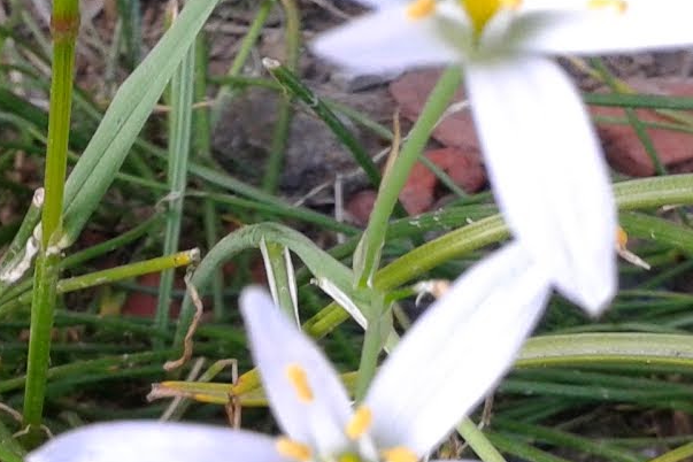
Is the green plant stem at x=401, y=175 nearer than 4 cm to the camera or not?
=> No.
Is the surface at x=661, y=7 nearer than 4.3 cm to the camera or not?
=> No.
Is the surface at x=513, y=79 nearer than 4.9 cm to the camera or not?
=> No.
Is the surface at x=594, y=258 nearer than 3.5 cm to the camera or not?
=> No.
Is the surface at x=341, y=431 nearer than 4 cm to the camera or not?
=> No.
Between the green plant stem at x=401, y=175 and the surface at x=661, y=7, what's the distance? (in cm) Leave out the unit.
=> 1.7
